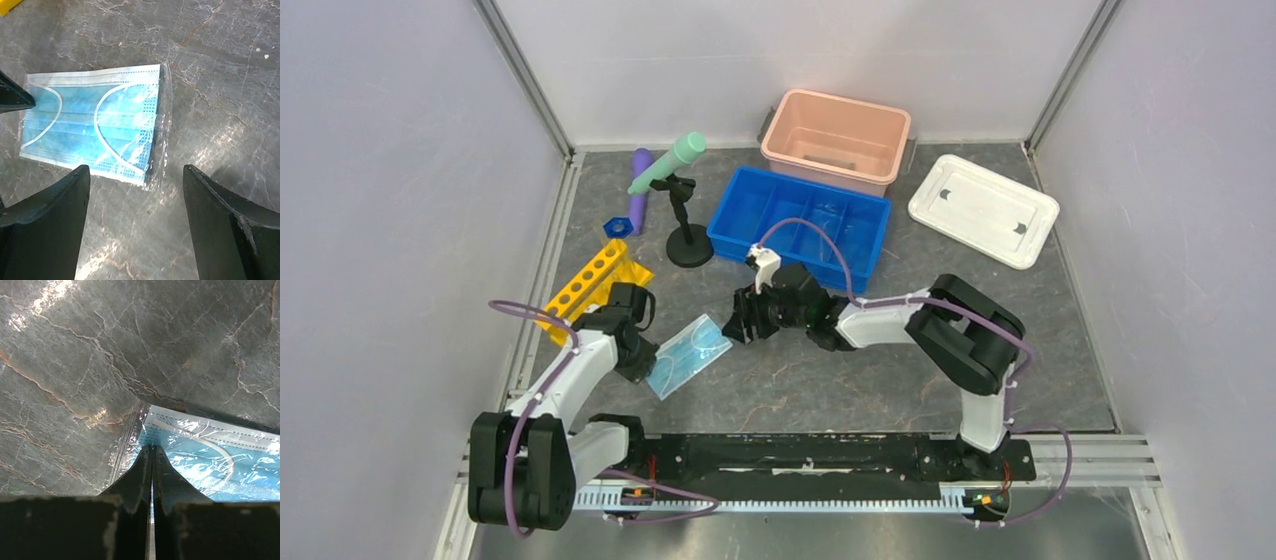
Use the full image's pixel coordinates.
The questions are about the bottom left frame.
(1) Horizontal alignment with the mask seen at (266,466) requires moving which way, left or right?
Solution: Right
